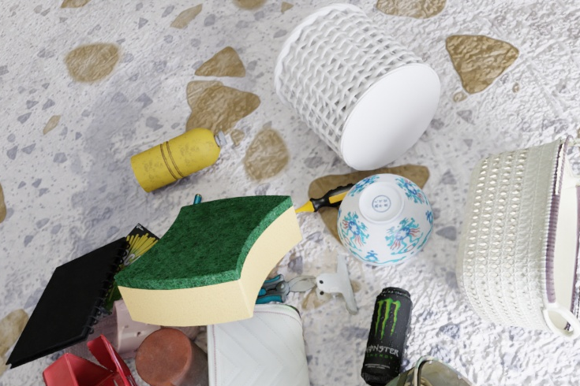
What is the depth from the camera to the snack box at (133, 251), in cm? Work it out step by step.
Edge pixels: (152, 232), (104, 307)
Physical size parallel to the image plane ≈ 15.0 cm
Apparent size = sqrt((152 - 104)^2 + (307 - 232)^2) = 89 px
Focal length ≈ 720 px
Depth = focal length * physical size / apparent size = 720 * 15.0 / 89 = 121.3 cm
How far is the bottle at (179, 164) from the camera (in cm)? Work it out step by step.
Edge pixels: (135, 177), (225, 136)
Physical size parallel to the image plane ≈ 17.3 cm
Apparent size = sqrt((225 - 135)^2 + (177 - 136)^2) = 99 px
Depth = focal length * physical size / apparent size = 720 * 17.3 / 99 = 125.8 cm
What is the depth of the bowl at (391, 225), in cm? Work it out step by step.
Edge pixels: (337, 219), (433, 219)
Physical size parallel to the image plane ≈ 14.1 cm
Apparent size = 433 - 337 = 96 px
Depth = focal length * physical size / apparent size = 720 * 14.1 / 96 = 105.8 cm
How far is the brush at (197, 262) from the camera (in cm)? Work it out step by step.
Edge pixels: (115, 276), (289, 251)
Physical size parallel to the image plane ≈ 25.7 cm
Apparent size = sqrt((289 - 115)^2 + (276 - 251)^2) = 176 px
Depth = focal length * physical size / apparent size = 720 * 25.7 / 176 = 105.1 cm
